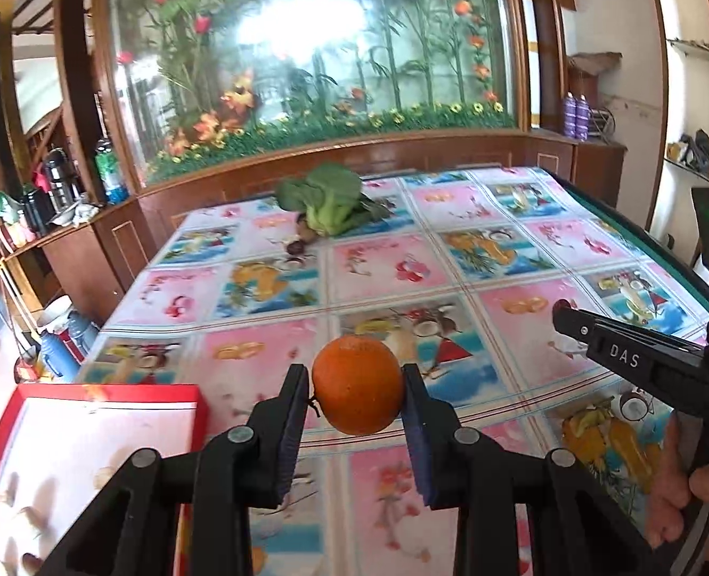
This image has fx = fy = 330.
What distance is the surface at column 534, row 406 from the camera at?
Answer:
Estimated at 8.3 inches.
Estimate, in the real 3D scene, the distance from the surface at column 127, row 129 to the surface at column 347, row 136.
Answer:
38.9 inches
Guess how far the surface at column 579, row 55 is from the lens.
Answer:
About 39.8 inches.
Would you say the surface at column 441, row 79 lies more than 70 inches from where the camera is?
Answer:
no
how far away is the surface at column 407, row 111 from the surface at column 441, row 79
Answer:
About 9.2 inches apart.
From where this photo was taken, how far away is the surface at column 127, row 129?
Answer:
Close to 41.6 inches.
